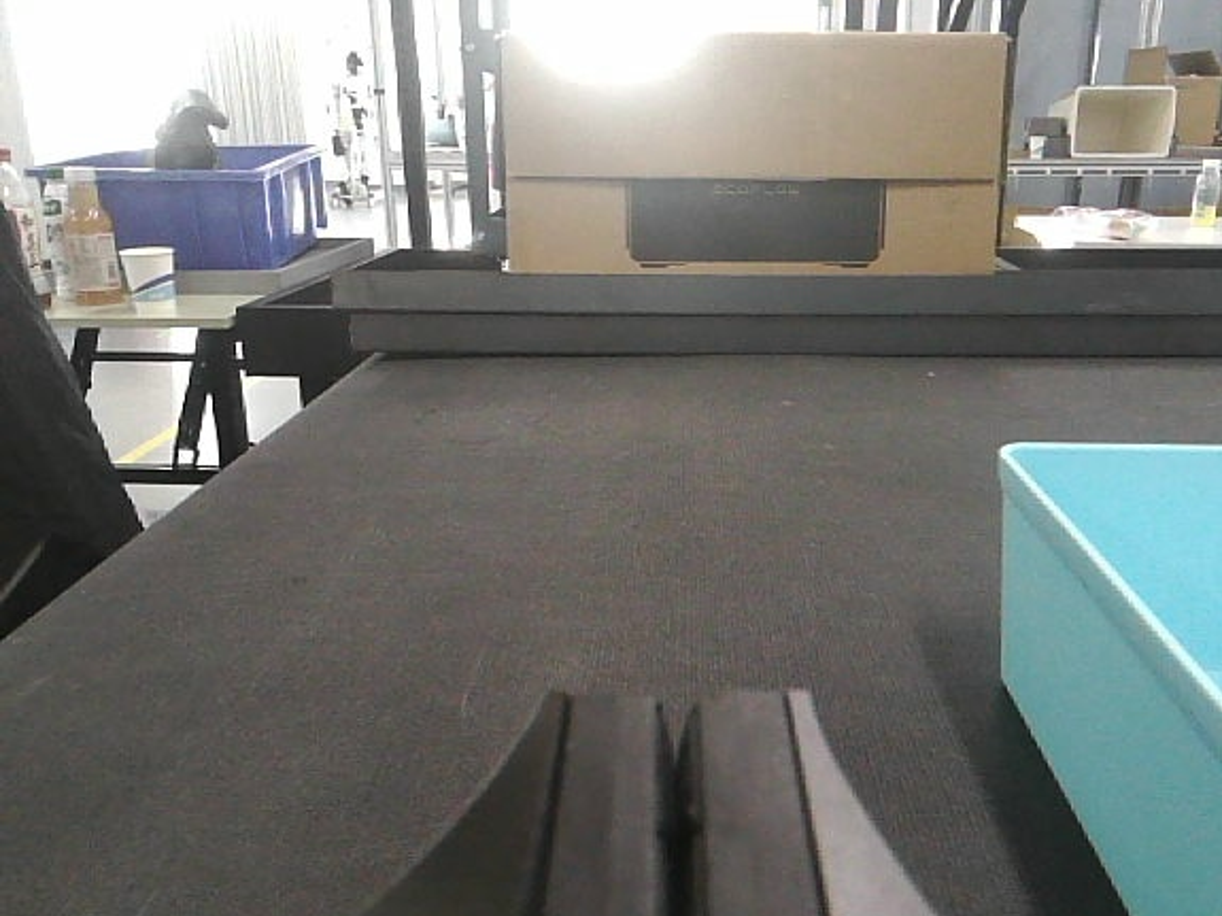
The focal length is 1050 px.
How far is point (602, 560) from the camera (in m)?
0.579
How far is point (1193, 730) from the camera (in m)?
0.264
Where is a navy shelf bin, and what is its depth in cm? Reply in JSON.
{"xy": [179, 211], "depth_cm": 154.7}
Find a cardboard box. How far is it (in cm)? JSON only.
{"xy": [757, 158], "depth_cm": 97.5}
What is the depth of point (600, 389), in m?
0.905
